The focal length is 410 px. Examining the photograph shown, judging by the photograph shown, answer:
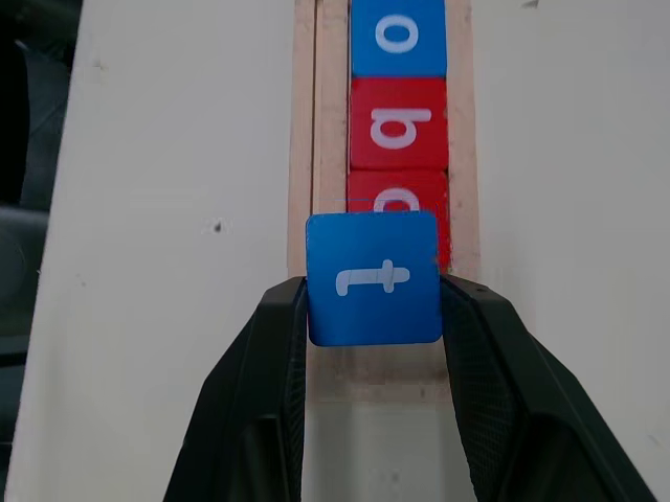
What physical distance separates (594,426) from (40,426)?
6.17 inches

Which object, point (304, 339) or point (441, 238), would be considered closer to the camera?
point (304, 339)

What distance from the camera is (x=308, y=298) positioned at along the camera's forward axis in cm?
9.6

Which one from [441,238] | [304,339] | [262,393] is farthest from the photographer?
[441,238]

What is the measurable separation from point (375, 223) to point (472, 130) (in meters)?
0.065

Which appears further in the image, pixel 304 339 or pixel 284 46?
pixel 284 46

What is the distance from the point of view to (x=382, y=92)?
0.129 metres

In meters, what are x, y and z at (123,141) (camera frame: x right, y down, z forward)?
(-0.074, -0.040, 0.147)

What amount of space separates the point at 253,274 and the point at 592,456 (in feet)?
0.348

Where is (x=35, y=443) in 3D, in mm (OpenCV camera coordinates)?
(-97, 63, 134)

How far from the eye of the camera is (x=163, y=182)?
145 mm

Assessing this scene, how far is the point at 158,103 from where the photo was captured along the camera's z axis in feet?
0.487

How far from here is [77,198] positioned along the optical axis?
14.4 centimetres

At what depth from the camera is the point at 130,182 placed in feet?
0.475

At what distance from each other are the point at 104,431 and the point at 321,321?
0.305 ft

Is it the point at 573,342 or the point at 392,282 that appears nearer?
the point at 392,282

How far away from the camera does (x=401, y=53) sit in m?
0.129

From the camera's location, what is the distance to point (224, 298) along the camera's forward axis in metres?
0.139

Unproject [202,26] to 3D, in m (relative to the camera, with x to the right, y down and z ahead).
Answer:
(-0.047, -0.084, 0.151)

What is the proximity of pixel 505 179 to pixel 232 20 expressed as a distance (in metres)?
0.113

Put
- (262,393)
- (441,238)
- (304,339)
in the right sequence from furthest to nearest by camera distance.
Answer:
(441,238), (304,339), (262,393)

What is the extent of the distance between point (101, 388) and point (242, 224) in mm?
72

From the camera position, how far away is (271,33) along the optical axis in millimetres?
147
